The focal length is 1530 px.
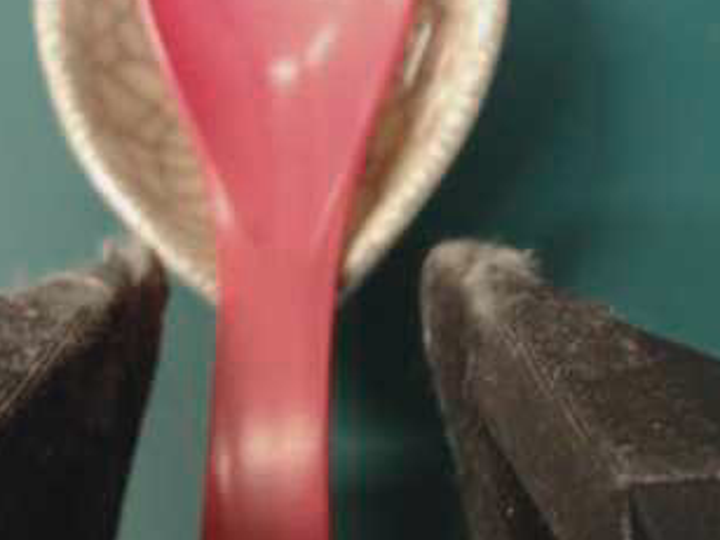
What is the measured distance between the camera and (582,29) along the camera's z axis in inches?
9.14

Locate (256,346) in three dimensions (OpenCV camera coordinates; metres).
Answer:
(-0.012, 0.009, 0.180)

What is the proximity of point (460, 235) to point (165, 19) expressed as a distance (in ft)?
0.167

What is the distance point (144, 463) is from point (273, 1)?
0.213 ft

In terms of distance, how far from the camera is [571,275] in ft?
0.689

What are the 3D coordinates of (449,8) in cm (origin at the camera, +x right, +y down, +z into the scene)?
(1.2, -3.6, 20.7)

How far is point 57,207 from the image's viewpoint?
22.1 cm

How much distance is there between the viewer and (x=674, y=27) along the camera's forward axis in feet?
0.759

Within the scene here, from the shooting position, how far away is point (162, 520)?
0.642 feet

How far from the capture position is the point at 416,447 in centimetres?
19.9

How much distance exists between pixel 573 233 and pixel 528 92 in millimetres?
25

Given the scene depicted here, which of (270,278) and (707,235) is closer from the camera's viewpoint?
(270,278)

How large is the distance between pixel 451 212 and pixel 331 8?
3.4cm

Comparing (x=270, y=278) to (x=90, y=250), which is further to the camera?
(x=90, y=250)

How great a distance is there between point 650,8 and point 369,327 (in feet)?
0.227

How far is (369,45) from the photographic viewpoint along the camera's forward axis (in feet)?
0.658

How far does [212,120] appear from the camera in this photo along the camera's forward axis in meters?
0.198

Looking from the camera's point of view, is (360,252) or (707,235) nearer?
(360,252)

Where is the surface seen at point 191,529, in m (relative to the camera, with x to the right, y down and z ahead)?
(-0.022, 0.033, 0.195)

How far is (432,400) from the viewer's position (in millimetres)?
202
